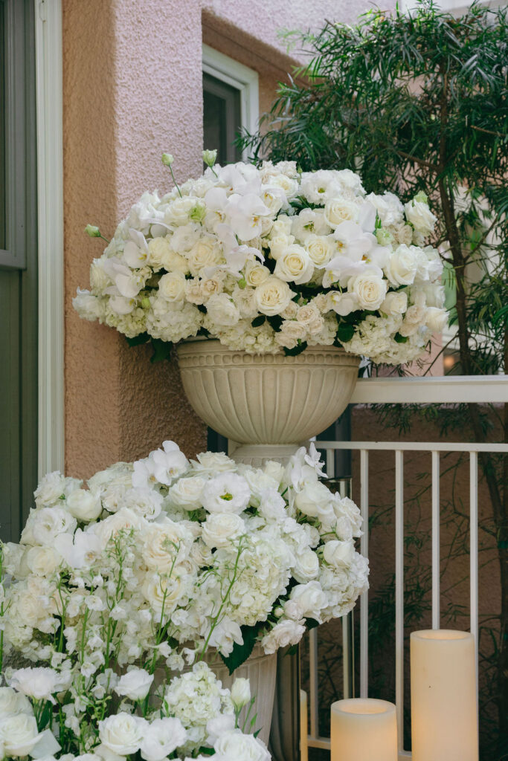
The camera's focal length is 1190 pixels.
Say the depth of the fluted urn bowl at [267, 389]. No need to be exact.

Maybe 224 centimetres.

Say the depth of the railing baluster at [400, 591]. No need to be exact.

Maybe 253 centimetres.

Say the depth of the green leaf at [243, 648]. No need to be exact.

Maybe 193 centimetres.

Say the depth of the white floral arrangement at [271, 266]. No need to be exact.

Maybe 215 centimetres.

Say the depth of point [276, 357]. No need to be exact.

Maybe 222 centimetres.

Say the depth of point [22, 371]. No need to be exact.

Maybe 239 centimetres.

